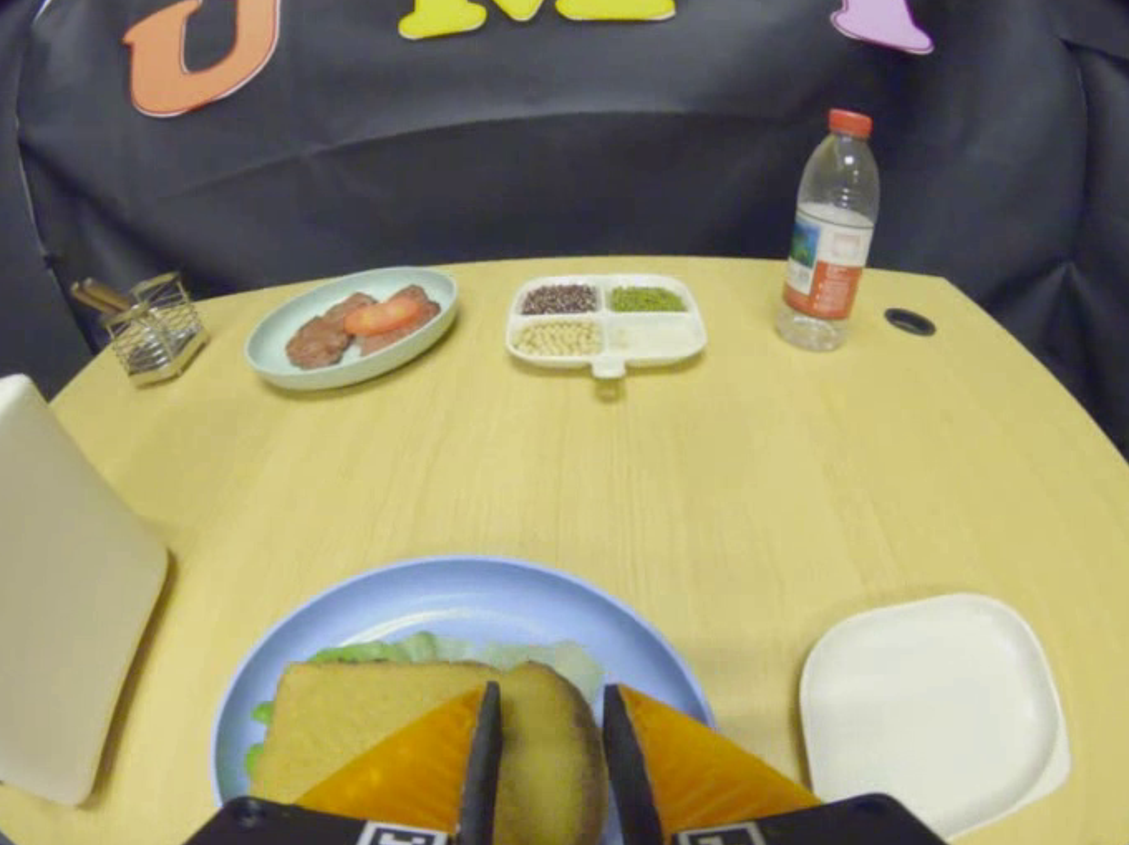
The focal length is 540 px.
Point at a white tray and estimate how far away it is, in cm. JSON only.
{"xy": [647, 338], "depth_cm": 40.5}
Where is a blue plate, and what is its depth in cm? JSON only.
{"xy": [493, 600], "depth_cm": 22.7}
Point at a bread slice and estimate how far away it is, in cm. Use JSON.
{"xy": [544, 816], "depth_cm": 10.7}
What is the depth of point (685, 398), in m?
0.37
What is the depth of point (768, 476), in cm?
30.5
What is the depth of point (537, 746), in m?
0.13
